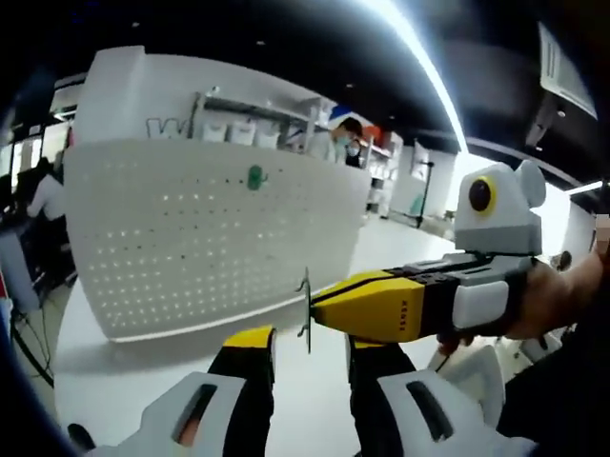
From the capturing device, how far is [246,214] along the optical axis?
35.8 cm

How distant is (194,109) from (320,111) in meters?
1.741

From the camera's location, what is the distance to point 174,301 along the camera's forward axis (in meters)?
0.308

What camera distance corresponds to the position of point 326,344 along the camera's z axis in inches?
15.78

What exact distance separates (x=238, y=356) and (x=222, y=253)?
0.305 m

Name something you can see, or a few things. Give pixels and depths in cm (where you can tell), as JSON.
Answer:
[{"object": "thin metal hook", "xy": [308, 310]}, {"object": "white pegboard", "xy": [210, 238], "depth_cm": 32.5}]

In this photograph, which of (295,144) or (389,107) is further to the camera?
(389,107)

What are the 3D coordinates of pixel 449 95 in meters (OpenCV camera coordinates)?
(2.284, -2.219, 2.095)

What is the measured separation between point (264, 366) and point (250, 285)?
0.370 m

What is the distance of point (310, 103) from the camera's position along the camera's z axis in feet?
8.554

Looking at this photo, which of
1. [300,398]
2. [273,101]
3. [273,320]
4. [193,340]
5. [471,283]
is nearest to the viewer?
[471,283]

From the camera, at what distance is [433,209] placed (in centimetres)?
447.9

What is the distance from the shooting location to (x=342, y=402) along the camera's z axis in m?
0.259

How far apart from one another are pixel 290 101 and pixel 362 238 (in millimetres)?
2725

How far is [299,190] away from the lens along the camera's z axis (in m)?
0.420

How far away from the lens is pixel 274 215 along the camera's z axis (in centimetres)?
39.9

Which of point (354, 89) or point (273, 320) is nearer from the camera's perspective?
point (273, 320)

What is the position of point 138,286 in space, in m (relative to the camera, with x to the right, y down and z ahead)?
(-0.293, 0.092, 0.251)
